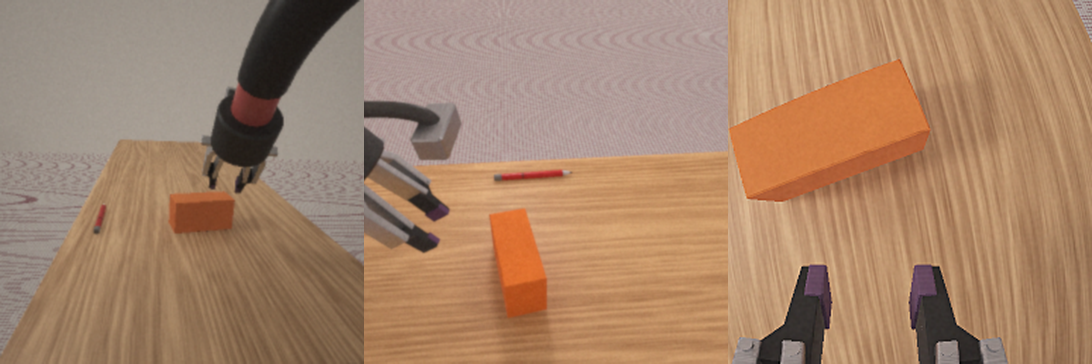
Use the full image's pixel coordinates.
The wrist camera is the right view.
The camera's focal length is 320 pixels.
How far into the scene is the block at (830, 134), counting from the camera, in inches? Its depth is about 7.1 in.
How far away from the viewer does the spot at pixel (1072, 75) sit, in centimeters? 25.6 cm.
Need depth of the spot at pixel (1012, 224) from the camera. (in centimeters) Roughly 24.3 cm from the viewpoint.
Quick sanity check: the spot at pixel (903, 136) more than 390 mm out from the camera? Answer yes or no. no
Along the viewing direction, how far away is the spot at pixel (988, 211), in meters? The spot at pixel (988, 211) sits about 0.243 m away.
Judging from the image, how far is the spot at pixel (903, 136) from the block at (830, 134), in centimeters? Somewhere around 4.3 cm.
